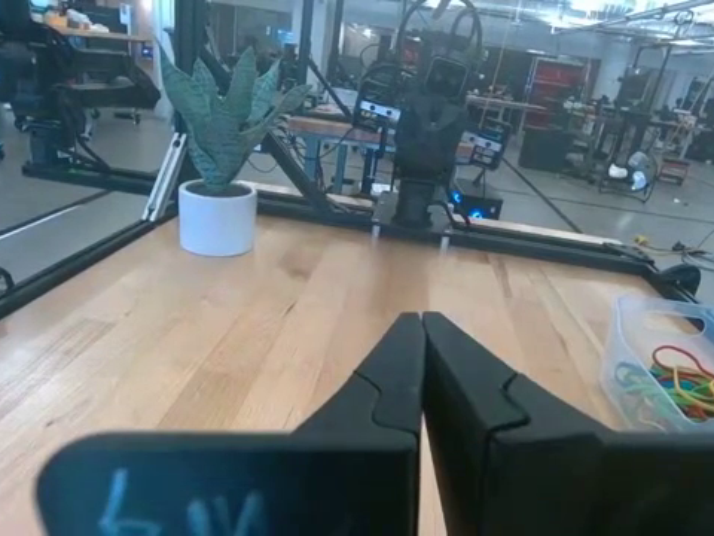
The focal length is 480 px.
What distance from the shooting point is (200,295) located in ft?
1.66

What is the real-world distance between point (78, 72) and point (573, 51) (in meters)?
3.85

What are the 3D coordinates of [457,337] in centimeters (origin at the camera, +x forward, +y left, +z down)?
(9.3, -2.0, 1.3)

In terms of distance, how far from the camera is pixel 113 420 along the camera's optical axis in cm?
32.6

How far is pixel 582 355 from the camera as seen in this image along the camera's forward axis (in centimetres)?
48.7

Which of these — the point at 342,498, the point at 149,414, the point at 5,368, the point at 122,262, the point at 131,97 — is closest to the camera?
the point at 342,498

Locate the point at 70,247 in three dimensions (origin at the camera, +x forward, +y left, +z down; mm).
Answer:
(582, 342, -24)

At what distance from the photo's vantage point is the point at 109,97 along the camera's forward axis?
872 millimetres

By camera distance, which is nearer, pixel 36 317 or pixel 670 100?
pixel 36 317

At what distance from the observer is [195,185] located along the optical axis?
616 millimetres

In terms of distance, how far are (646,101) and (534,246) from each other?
12.562ft

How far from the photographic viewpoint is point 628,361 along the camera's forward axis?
390 millimetres

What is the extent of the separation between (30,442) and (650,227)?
12.466ft

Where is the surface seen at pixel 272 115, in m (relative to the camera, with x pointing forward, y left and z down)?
(0.572, 0.099, -0.180)

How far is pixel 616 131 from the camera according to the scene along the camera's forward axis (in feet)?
12.55

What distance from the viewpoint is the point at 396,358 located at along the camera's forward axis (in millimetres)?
83

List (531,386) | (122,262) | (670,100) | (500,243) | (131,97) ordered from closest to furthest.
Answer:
(531,386) < (122,262) < (500,243) < (131,97) < (670,100)

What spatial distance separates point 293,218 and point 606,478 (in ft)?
2.50

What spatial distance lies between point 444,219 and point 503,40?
3.52 meters

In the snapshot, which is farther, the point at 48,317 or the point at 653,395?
the point at 48,317

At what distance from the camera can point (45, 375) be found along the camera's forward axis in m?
0.36

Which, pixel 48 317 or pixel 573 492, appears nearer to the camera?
pixel 573 492

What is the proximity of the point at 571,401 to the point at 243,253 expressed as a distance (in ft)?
1.36
